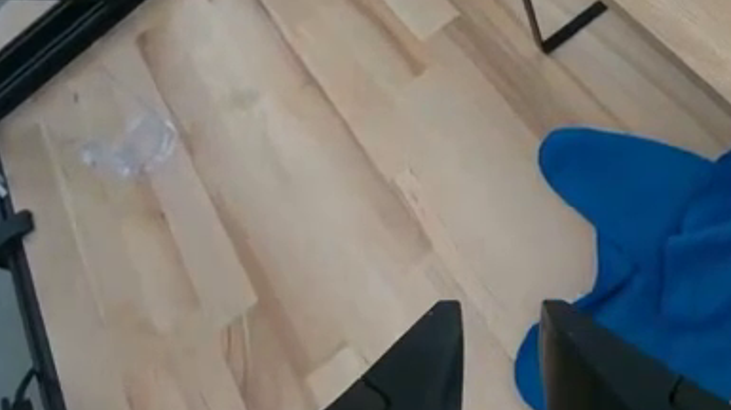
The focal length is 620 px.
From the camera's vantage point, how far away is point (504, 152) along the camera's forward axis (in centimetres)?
45.6

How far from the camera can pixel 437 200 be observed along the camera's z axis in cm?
46.4

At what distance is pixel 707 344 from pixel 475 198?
7.36 inches

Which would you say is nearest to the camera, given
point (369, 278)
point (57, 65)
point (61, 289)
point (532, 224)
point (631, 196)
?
point (631, 196)

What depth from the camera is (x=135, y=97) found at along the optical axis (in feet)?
2.228

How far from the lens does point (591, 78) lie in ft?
1.471

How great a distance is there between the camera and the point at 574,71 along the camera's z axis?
0.457 meters

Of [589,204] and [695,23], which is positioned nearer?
[695,23]

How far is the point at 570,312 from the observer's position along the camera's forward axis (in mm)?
98

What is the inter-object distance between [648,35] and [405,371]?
0.266m

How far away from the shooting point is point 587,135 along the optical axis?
42.0 centimetres

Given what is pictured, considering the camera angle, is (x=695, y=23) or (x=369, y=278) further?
(x=369, y=278)

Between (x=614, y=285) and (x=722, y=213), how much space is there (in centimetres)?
7.9

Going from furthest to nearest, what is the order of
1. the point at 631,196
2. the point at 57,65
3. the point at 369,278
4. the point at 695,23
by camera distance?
the point at 57,65
the point at 369,278
the point at 631,196
the point at 695,23

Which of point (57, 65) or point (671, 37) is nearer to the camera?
point (671, 37)

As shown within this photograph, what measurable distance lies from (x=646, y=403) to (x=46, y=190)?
71.4cm

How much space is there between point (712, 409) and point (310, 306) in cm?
42.6

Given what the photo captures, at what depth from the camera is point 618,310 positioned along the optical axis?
36.2 centimetres

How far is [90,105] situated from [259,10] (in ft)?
0.711

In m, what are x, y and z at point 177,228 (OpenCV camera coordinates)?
(-0.164, 0.022, 0.575)

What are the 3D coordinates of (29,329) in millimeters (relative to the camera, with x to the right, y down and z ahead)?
(-304, 115, 608)

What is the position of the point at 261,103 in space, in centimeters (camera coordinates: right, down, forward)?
(-9.3, -9.3, 59.0)

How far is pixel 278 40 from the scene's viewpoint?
24.18 inches
